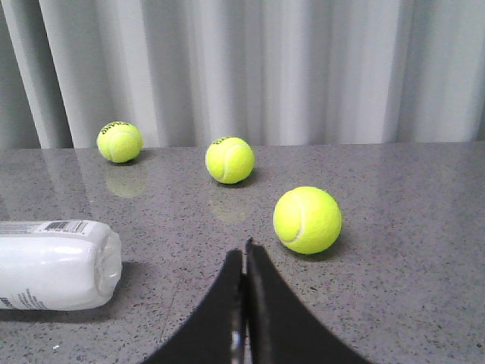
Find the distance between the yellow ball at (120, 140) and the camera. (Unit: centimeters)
58.7

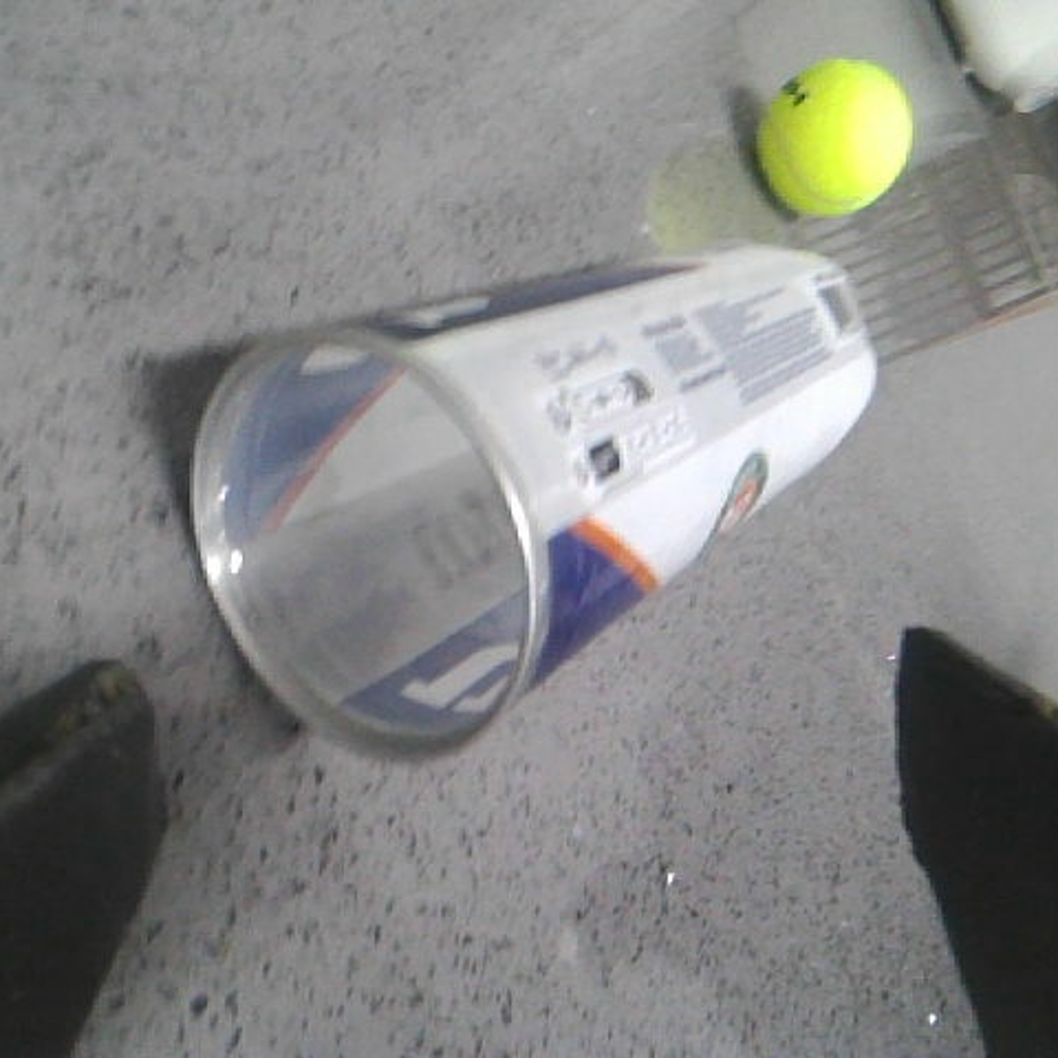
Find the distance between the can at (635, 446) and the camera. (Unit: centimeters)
19.4

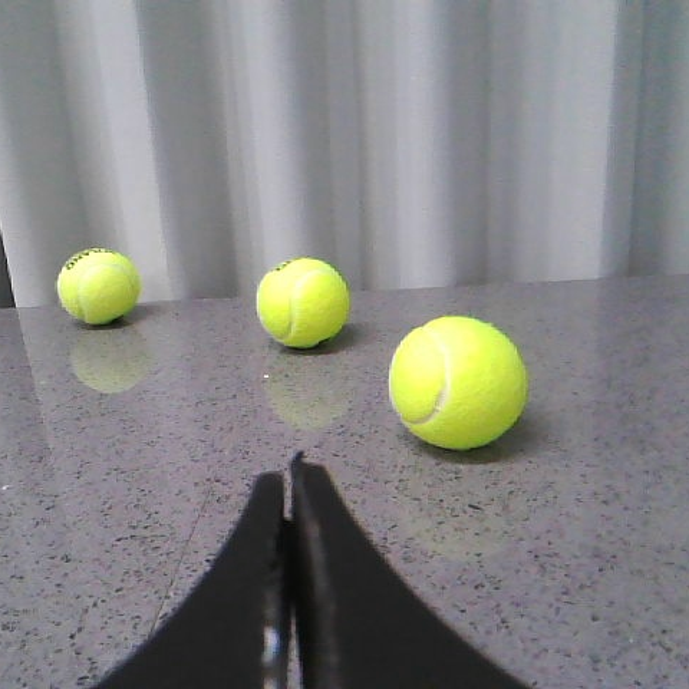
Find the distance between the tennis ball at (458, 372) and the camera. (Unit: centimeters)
33.4

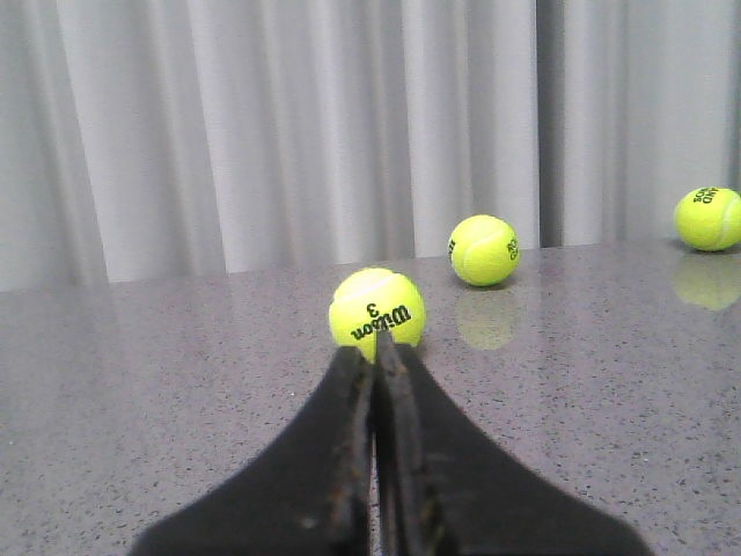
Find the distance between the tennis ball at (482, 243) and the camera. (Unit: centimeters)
51.6

